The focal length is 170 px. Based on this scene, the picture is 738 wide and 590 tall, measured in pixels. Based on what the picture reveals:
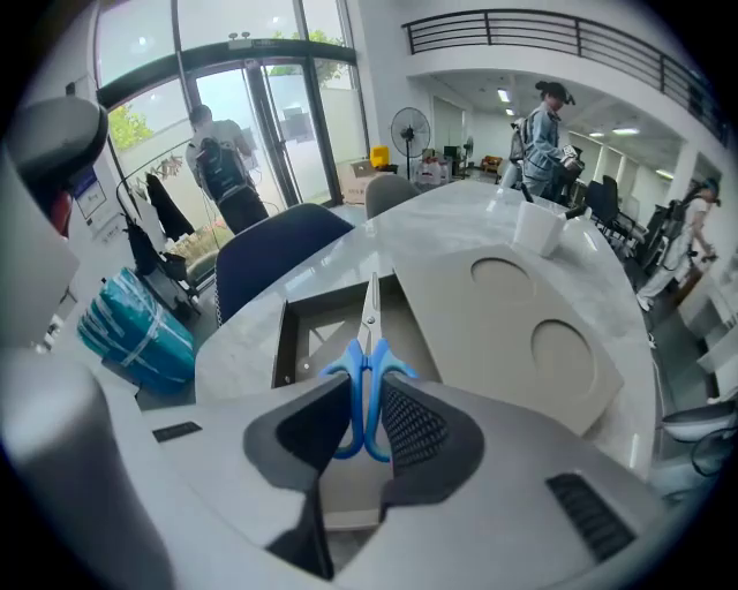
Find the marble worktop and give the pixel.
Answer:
(451, 229)

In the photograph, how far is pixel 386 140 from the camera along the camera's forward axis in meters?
2.469

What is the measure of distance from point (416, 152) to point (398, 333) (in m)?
3.097

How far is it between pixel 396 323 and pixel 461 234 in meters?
0.266

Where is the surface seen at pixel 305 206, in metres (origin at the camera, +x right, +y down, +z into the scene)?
(-0.158, -0.202, 0.378)

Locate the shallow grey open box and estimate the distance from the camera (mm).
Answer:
(281,345), 169 mm

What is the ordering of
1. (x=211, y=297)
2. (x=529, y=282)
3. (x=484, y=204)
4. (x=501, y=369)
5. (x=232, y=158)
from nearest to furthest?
1. (x=501, y=369)
2. (x=529, y=282)
3. (x=484, y=204)
4. (x=232, y=158)
5. (x=211, y=297)

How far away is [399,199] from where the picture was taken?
2.085 ft

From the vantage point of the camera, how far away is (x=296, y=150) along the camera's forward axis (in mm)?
1875

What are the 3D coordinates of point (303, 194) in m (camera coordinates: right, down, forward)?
(-0.981, -1.426, 2.262)

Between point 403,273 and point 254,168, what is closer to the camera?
point 403,273

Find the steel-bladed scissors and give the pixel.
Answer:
[370,327]

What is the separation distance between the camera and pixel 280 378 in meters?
0.146

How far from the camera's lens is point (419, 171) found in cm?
310.5

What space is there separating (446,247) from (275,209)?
97.32 inches

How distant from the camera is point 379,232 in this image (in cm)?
38.8

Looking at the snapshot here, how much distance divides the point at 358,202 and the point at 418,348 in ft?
9.001

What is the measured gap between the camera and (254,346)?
0.216 meters

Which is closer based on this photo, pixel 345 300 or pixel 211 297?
pixel 345 300

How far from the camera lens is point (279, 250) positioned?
1.137 feet
